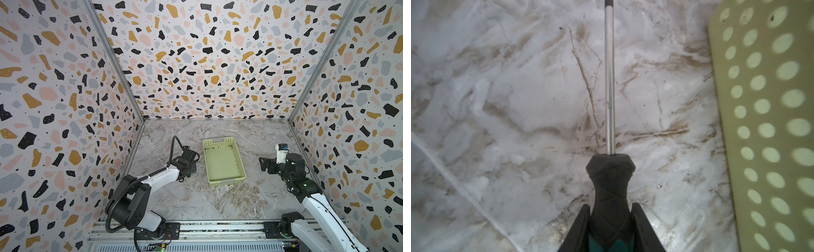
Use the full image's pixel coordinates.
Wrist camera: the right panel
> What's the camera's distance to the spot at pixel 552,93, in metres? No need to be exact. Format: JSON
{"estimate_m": 0.13}
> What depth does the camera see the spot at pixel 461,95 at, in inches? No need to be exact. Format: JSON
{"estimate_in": 5}
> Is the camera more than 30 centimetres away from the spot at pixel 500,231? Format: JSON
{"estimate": false}
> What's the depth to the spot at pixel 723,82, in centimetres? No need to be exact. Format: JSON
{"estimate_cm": 12}
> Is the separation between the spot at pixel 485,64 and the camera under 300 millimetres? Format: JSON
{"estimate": true}
